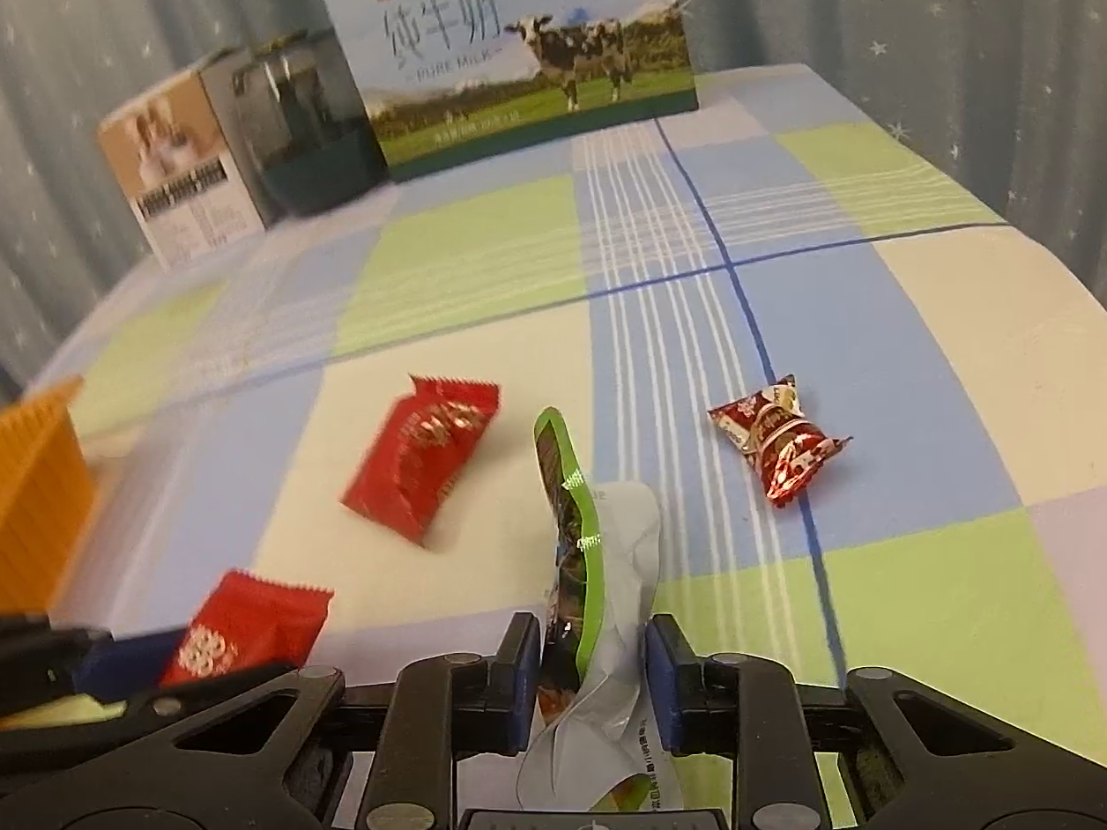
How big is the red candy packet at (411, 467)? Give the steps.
Actual size ≈ 6.3 cm
Opposite edges: (379, 523), (461, 381)
Apparent size = √((461 − 379)² + (523 − 381)²) = 164 px
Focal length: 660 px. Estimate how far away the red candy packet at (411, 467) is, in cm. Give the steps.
Distance from the camera = focal length × actual size / apparent size = 660 × 6.3 / 164 = 25.4 cm
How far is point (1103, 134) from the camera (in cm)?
64.6
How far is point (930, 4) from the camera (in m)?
0.538
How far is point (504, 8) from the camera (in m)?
0.424
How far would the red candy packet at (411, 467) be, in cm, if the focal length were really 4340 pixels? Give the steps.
Distance from the camera = focal length × actual size / apparent size = 4340 × 6.3 / 164 = 166.7 cm
